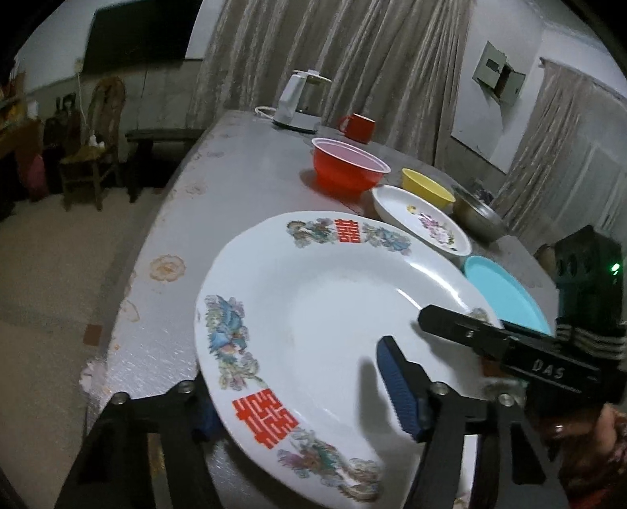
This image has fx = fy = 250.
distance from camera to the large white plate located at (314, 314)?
Approximately 13 cm.
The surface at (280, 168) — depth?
Looks like 34 cm.
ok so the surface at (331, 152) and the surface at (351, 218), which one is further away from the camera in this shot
the surface at (331, 152)
